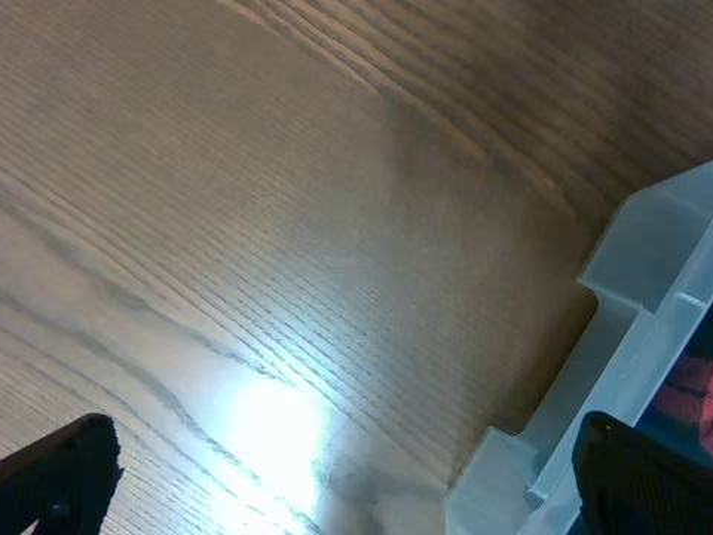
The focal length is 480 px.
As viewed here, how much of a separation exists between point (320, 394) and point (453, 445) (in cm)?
8.9

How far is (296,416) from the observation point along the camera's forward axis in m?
0.31

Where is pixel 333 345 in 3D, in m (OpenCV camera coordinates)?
(-0.015, 0.049, 0.304)

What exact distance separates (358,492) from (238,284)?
15.4 centimetres

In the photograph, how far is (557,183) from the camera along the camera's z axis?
290 millimetres

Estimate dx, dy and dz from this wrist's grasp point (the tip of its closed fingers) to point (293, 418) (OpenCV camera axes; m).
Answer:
(-0.036, 0.063, 0.213)

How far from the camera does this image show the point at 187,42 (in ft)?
0.98

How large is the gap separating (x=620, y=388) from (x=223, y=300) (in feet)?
0.73

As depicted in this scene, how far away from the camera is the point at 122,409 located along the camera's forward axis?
314 mm

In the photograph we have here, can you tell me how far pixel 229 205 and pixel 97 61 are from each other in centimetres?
12.7

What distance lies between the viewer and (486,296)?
297 mm

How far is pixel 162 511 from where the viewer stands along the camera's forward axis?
1.039 feet

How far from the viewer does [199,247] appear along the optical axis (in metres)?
0.30

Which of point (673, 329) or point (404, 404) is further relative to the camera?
point (404, 404)

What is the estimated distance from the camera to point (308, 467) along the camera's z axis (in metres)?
0.31

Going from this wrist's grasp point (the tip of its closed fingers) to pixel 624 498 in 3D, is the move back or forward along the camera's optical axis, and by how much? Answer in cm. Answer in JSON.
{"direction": "back", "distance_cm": 1.9}

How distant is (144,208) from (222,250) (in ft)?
0.19

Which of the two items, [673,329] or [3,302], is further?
[3,302]

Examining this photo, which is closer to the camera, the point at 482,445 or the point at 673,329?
the point at 673,329

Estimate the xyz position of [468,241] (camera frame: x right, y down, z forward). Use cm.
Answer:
(6.7, -1.6, 29.5)

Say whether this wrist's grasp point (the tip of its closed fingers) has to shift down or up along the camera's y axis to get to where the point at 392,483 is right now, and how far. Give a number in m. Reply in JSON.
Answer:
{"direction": "down", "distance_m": 0.104}

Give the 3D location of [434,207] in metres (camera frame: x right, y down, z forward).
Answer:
(0.047, -0.036, 0.295)

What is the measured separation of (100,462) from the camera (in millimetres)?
91

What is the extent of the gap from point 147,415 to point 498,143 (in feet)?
0.93

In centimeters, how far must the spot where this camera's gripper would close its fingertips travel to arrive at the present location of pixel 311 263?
21.1
